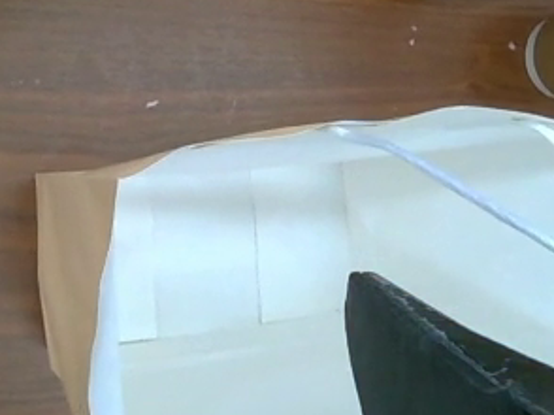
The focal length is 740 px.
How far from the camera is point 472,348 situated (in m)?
0.109

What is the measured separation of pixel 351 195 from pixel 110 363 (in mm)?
331

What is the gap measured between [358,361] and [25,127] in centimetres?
34.3

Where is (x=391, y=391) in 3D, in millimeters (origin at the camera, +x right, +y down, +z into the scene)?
(18, 30, 126)

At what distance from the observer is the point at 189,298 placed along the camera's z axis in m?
0.479

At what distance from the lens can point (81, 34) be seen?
0.443 metres

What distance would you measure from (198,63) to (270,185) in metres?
0.094

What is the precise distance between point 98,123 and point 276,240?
0.465 ft

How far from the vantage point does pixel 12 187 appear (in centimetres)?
43.1

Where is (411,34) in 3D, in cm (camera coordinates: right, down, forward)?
(9.4, -12.3, 53.2)

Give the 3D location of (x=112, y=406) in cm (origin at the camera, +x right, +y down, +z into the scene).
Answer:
(-4.5, 5.4, 20.0)

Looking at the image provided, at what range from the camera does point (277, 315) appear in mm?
503

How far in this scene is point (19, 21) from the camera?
0.428m

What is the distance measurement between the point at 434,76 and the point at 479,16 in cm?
5.9

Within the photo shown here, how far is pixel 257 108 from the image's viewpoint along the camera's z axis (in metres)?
0.492

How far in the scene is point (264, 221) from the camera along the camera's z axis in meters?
0.496

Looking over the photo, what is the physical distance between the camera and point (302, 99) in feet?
1.652
